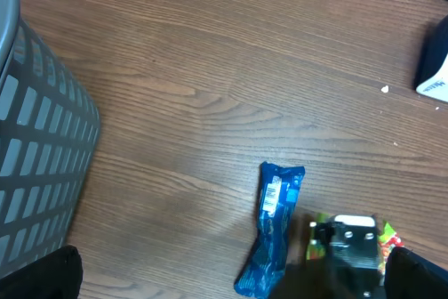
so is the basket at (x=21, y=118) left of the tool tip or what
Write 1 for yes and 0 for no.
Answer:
1
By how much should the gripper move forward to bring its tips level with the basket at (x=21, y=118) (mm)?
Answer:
124
